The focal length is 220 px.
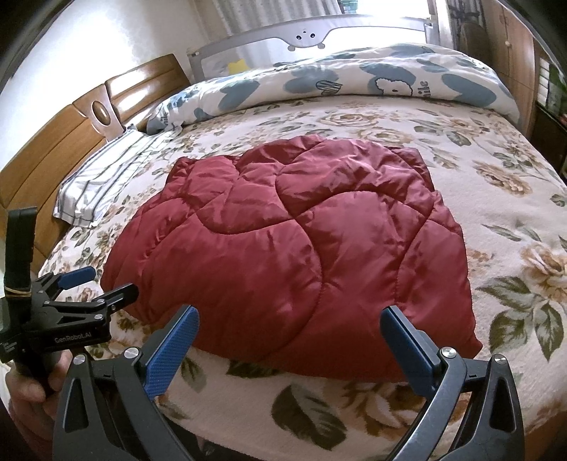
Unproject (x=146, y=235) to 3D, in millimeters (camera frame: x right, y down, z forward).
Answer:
(-186, -9, 246)

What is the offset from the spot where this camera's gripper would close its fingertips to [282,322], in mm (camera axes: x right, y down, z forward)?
(-4, 23, 26)

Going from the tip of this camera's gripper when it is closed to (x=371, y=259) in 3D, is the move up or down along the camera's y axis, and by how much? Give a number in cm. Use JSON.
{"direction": "up", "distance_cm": 2.2}

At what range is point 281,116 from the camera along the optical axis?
682mm

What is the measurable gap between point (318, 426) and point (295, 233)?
0.187 m

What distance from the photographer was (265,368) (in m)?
0.199

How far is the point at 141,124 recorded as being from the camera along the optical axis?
97.2cm

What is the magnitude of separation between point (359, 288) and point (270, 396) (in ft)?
0.465

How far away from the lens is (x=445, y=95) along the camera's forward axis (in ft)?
1.819

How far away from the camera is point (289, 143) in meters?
0.287

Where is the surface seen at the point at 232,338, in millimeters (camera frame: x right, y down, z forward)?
(-46, 81, 167)

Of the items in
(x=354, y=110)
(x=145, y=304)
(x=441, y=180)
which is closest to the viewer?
(x=145, y=304)

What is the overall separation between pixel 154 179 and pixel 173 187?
42.0 centimetres

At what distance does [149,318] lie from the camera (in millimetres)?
210

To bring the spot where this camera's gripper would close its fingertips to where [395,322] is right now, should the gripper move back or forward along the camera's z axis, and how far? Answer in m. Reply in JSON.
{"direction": "back", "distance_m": 0.045}

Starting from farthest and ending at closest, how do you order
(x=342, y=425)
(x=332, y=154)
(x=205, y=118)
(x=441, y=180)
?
(x=205, y=118) > (x=441, y=180) > (x=332, y=154) > (x=342, y=425)

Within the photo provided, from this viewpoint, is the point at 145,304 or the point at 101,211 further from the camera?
the point at 101,211

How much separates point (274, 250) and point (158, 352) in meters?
0.129

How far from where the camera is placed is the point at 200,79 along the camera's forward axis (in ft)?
4.392

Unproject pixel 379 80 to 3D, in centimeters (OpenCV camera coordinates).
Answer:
(35.7, -62.8, 61.9)

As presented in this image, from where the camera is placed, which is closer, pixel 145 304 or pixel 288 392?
pixel 288 392

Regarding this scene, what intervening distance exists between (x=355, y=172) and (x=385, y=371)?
0.645ft

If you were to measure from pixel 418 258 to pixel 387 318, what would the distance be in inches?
4.08

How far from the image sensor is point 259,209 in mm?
211

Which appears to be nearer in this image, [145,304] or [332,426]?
[332,426]

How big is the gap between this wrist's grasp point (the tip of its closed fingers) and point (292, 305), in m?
0.032

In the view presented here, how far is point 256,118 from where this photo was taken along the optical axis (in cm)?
73.2
